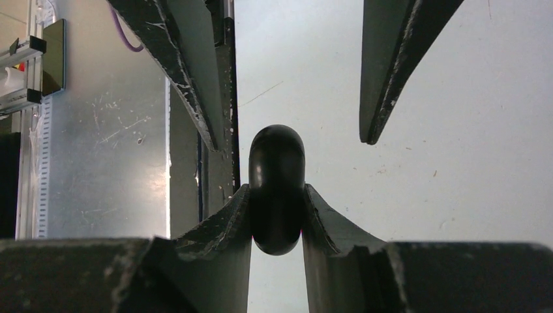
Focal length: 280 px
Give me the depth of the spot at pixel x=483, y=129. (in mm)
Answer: 282mm
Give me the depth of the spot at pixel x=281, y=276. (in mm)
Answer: 359mm
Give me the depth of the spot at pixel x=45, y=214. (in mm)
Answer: 577mm
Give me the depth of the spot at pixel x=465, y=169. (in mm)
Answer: 285mm
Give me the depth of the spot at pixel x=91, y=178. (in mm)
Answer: 526mm
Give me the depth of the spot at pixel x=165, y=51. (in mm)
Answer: 95mm
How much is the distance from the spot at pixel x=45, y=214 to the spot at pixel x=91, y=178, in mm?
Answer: 160mm
